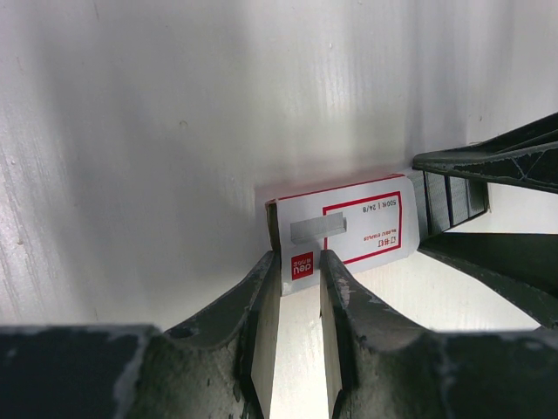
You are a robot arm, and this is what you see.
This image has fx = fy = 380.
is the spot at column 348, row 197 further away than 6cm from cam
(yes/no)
yes
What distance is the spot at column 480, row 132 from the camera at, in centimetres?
It's 19.7cm away.
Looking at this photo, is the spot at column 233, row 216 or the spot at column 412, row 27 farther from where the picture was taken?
It's the spot at column 412, row 27.
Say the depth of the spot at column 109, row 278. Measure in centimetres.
Roughly 12.1cm from the viewpoint.
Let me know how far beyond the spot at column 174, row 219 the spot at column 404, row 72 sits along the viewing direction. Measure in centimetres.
About 3.5cm further away.
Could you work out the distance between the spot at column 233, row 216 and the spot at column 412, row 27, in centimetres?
Just about 11.2cm.
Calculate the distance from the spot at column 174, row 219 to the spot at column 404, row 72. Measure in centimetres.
Approximately 11.6cm.
